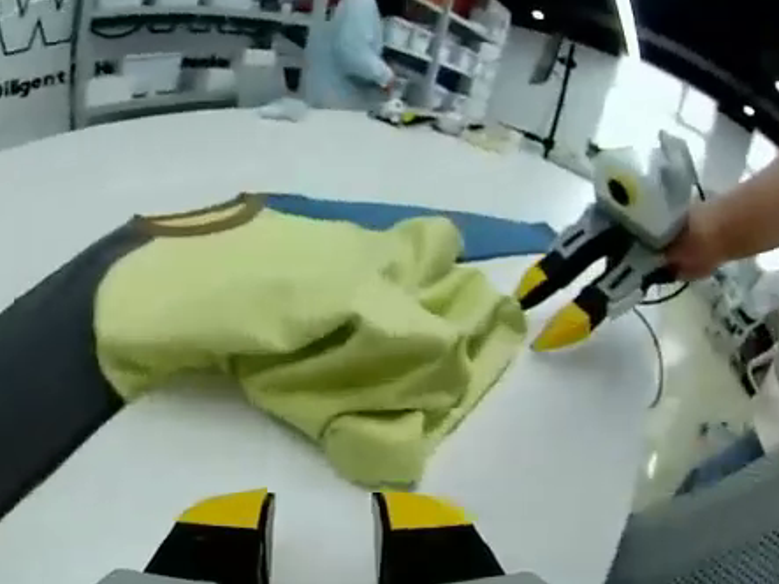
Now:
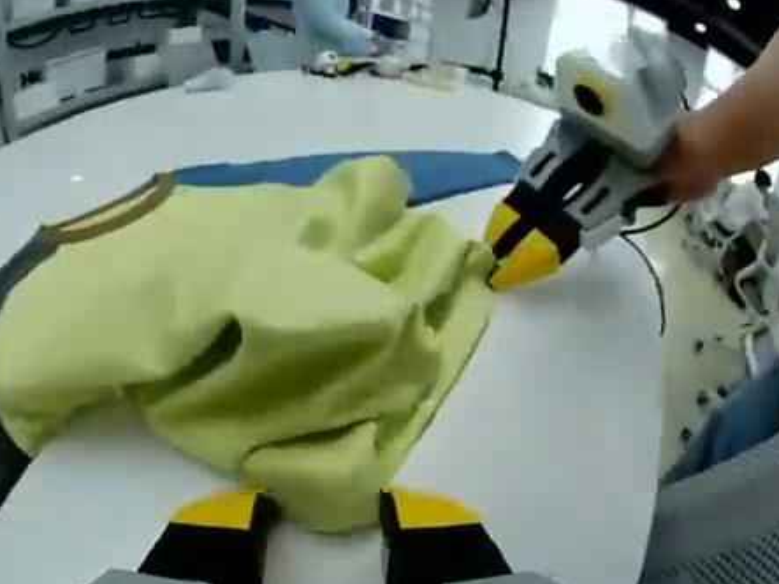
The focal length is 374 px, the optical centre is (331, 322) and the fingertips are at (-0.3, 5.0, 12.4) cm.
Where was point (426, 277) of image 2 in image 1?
[468, 318]
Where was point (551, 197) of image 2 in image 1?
[575, 266]
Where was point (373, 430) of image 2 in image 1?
[421, 417]
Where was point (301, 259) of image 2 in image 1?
[379, 288]
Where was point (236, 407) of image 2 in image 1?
[325, 385]
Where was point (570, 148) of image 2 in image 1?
[598, 228]
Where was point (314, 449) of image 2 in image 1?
[381, 422]
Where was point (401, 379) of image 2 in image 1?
[441, 387]
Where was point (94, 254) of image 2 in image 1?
[191, 250]
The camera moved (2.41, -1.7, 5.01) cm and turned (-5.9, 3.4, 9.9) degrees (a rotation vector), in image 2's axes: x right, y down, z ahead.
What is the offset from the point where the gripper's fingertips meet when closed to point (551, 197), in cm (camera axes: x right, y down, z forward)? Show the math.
In image 1: (575, 266)
Lens distortion: too large to triangulate
Depth by eye: about 21.0 cm
Right of the camera: about 14.8 cm
Down from the camera: about -8.4 cm
Offset = (right, down, depth) - fingertips = (14.8, -8.4, 21.0) - (-0.3, 5.0, 12.4) = (15.1, -13.4, 8.6) cm
Between the fingers? no
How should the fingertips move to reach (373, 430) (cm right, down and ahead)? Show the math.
In image 1: (421, 417)
Lens distortion: small
Without the rotation = (421, 417) rotated by (5.9, -3.4, -9.9) degrees = (408, 362)
Disparity in y = 362 - 430 = -68 px
Pixels from centre = 362 - 322 = 40 px
Depth = (focal length * move down - pixels from centre * move ahead) / disparity = (374 * (-1.7) - 40 * 5.01) / (-68) = (-635.8 - 200.4) / (-68) = -836.2 / (-68) = 12.3 cm
Right of the camera = (x - centre x) * depth / focal length = (373 - 331) * 12.3 / 374 = 1.4 cm
Down from the camera = (y - centre y) * depth / focal length = (430 - 322) * 12.3 / 374 = 3.6 cm
Offset = (right, down, depth) - fingertips = (1.4, 3.6, 12.3) - (-0.3, 5.0, 12.4) = (1.7, -1.4, -0.1) cm
Between the fingers? maybe
